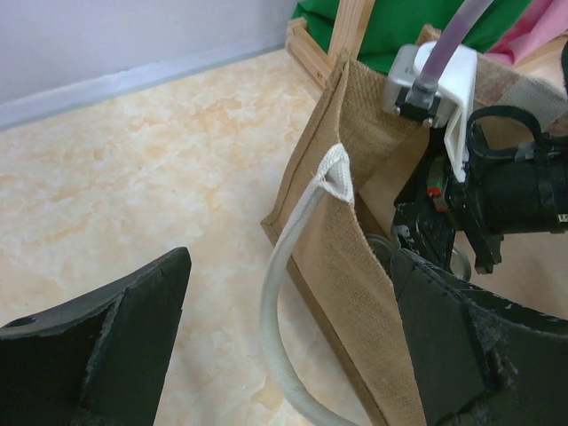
Approach-axis distance from fingertips to the pale strap handle near x=332, y=179, please. (in centimeters) Reply in plain English.

Still 5.1 centimetres.

Is the pale strap handle near x=332, y=179 located on the left relative to the gripper in this image? Return a boolean.

False

